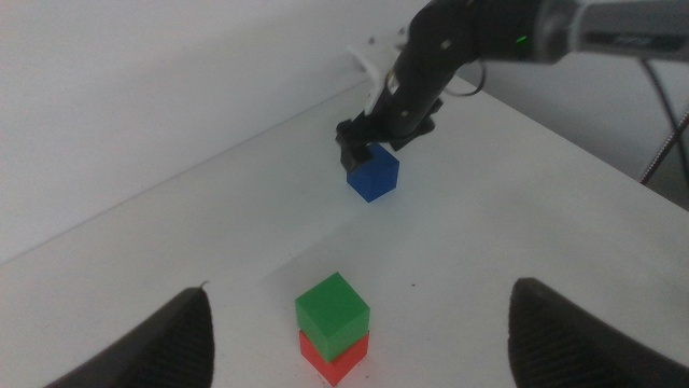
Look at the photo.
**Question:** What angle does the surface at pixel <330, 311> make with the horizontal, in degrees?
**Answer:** about 5°

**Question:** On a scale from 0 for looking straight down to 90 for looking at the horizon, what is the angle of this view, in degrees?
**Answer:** about 41°

